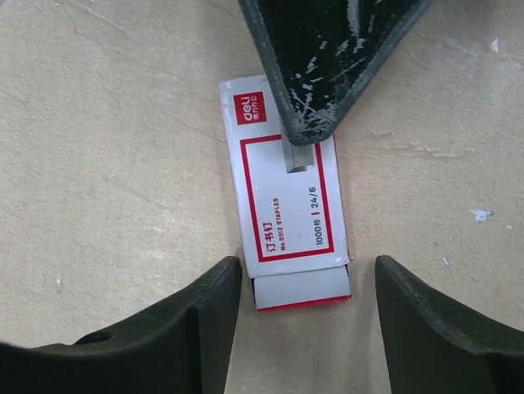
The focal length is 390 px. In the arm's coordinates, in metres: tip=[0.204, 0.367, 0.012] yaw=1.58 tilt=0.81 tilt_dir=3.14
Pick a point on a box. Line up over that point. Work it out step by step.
Box: pixel (284, 173)
Spot straight below the gripper: (307, 262)
Gap right in the picture ~ -0.008 m
Gap up in the picture ~ 0.033 m
Picture right, in the arm's axes = (cos(yaw), sin(yaw)) = (cos(1.58), sin(1.58)) = (-0.009, 1.000)
Picture up, in the arm's axes = (-sin(yaw), cos(yaw)) = (-1.000, -0.009)
Move = gap right * picture right + gap up * picture up = -0.008 * (-0.009, 1.000) + 0.033 * (-1.000, -0.009) = (-0.033, -0.008) m
New position = tip + move = (0.204, 0.367) + (-0.033, -0.008) = (0.171, 0.359) m
Distance to move = sqrt((-0.033)**2 + (-0.008)**2) = 0.034 m
Lined up before the move (within 0.02 m)? 0.034 >= 0.02, so no
